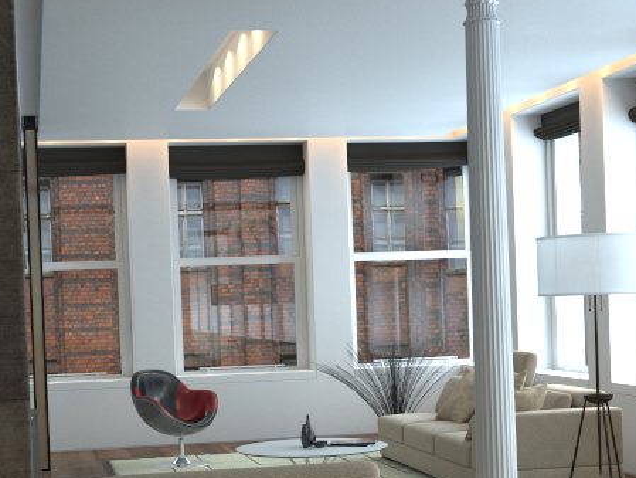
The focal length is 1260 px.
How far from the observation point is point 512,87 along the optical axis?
33.0 ft

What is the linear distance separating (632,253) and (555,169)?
4.00 m

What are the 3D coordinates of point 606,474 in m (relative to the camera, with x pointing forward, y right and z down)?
(8.45, 1.93, 1.58)

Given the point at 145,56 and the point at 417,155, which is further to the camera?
the point at 417,155

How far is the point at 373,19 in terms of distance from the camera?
291 inches

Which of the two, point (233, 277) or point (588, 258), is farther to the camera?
point (233, 277)

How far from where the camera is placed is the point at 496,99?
5.69 metres

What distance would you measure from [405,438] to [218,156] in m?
4.14

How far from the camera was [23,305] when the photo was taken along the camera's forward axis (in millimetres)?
5454

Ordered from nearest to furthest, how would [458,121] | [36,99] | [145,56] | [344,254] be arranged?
[145,56], [36,99], [458,121], [344,254]

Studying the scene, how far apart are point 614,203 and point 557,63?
1.34 metres

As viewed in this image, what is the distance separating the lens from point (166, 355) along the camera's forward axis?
12333 millimetres

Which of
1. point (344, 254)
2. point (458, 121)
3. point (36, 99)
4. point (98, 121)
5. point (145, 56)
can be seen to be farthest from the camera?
point (344, 254)

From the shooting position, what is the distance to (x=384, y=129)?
40.1ft

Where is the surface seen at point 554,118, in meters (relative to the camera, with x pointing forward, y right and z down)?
(11.40, 2.09, -1.06)

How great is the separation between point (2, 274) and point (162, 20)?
226 centimetres

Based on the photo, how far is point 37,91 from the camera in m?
9.59

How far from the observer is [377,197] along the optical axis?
13.3 metres

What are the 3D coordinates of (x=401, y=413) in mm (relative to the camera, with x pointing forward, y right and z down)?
(11505, 766, 1600)

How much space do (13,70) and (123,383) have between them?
708cm

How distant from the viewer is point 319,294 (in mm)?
12715

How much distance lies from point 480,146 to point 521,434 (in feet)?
10.6

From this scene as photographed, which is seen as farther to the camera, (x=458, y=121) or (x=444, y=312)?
(x=444, y=312)
